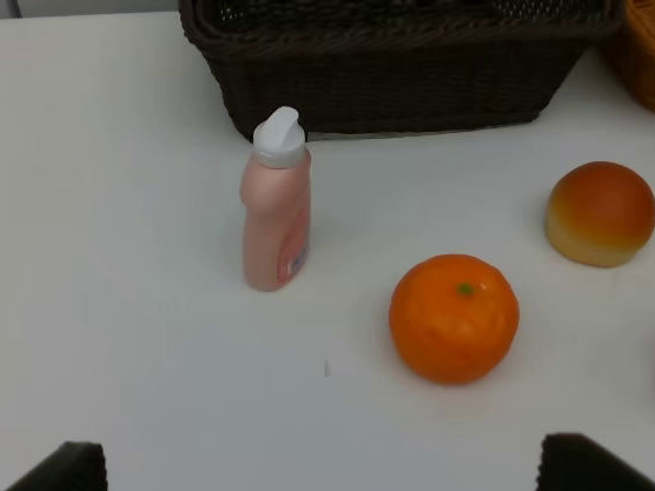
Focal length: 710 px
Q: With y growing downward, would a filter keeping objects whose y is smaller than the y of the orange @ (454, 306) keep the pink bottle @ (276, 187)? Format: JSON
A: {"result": "yes"}
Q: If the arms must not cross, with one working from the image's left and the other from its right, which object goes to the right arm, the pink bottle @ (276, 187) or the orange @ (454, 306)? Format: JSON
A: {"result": "the orange"}
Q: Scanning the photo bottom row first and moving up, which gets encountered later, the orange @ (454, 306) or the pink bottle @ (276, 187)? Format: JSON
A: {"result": "the pink bottle"}
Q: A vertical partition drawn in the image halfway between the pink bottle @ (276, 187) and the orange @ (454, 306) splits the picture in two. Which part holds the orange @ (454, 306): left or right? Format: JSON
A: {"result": "right"}
